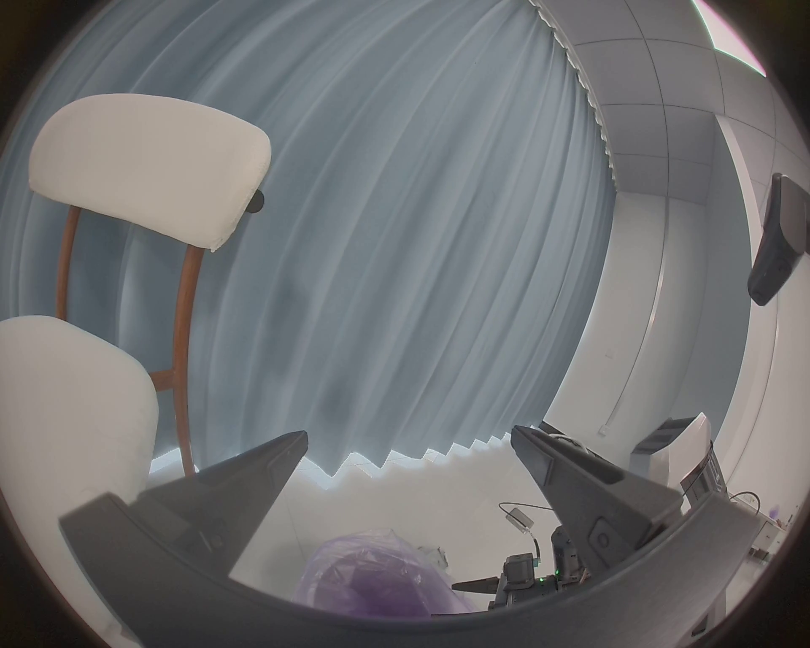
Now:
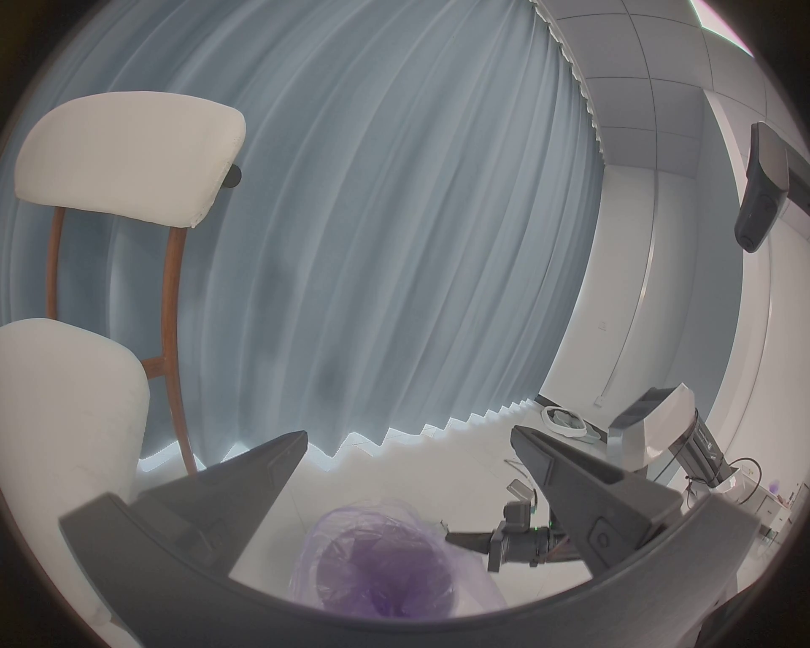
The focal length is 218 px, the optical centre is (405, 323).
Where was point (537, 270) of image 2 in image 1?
[547, 298]
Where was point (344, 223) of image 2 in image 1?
[361, 248]
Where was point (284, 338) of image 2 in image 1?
[295, 360]
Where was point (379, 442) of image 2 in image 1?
[379, 464]
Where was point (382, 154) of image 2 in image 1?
[402, 180]
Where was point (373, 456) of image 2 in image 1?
[373, 478]
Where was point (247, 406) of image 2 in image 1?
[251, 420]
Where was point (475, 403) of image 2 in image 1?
[479, 429]
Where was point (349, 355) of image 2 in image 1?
[357, 378]
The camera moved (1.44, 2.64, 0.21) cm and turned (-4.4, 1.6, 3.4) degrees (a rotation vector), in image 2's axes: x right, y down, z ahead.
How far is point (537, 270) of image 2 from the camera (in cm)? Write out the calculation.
In image 1: (547, 298)
Lens distortion: too large to triangulate
Depth ≈ 105.3 cm
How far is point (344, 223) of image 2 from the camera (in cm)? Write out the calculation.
In image 1: (361, 248)
Lens distortion: small
Corrected for the turn = (361, 248) rotated by (4.4, -1.6, -3.4) degrees = (348, 231)
Parallax in y = 231 − 223 = 8 px, too small to triangulate
Depth ≈ 47.5 cm
